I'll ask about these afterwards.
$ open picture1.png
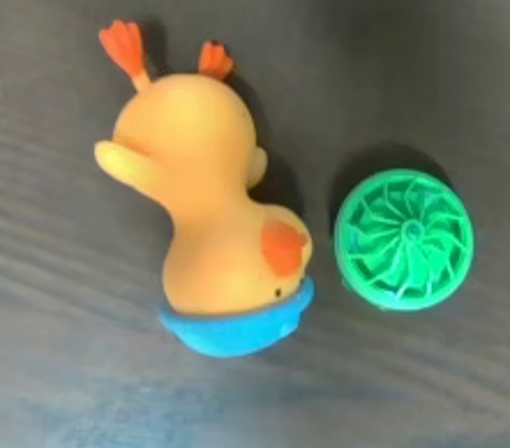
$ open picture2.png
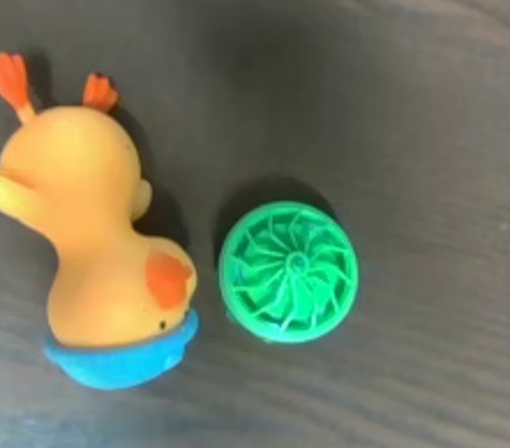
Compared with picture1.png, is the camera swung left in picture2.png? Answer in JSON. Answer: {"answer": "no"}
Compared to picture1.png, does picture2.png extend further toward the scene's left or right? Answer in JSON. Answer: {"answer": "right"}
